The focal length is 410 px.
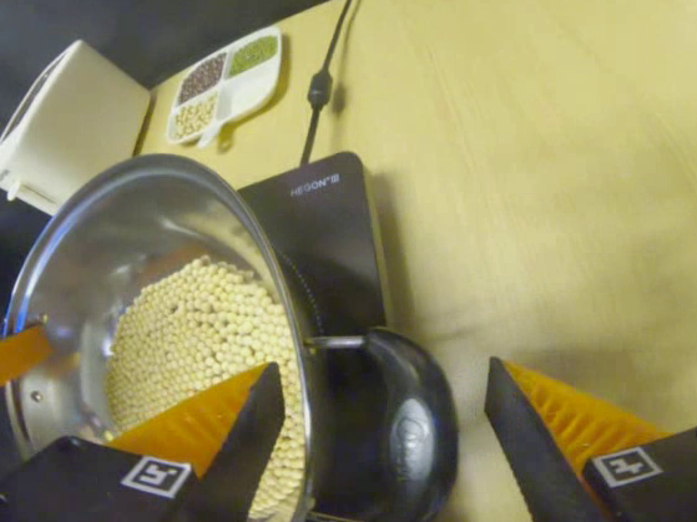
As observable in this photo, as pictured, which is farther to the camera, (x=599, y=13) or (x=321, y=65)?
(x=321, y=65)

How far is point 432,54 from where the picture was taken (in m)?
0.306

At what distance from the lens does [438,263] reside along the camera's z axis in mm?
251

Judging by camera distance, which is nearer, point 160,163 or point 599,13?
point 160,163

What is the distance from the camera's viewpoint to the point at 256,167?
34.6 cm

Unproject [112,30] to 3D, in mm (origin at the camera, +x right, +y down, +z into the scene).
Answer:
(-289, -293, 336)

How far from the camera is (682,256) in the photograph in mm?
179

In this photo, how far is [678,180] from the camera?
18.9 cm

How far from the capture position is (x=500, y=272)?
0.231m

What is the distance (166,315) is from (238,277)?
7.3 cm

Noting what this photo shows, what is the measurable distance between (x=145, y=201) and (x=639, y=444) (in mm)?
282

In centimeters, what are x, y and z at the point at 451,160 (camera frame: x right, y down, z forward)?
(7.3, -8.0, 26.8)

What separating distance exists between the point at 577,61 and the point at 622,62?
4.0 cm

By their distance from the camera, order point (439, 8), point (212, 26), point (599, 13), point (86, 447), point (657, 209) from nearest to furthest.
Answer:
point (86, 447)
point (657, 209)
point (599, 13)
point (439, 8)
point (212, 26)

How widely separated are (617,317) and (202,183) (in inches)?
9.56

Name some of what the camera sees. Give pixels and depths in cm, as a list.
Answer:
- cooktop (321, 216): 22.9 cm
- pot (127, 229): 25.3 cm

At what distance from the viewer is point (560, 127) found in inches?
9.34

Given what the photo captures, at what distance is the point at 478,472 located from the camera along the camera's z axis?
0.198 meters
